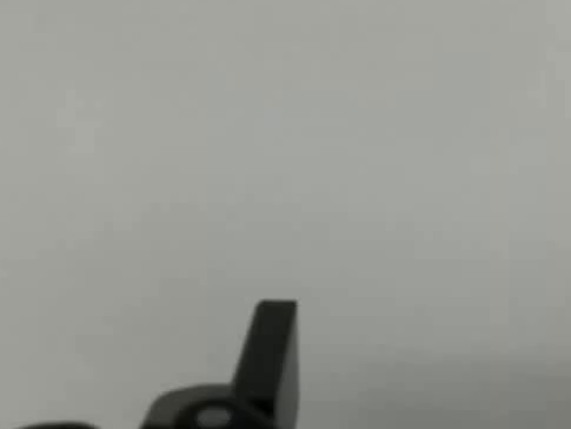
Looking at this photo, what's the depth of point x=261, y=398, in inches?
4.9 inches
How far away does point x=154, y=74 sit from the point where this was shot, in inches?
12.9 inches
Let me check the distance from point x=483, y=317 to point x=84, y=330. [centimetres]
17.0 centimetres
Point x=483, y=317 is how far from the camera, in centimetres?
37.4 centimetres
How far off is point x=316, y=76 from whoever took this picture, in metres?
0.330 metres
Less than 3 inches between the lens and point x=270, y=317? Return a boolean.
false
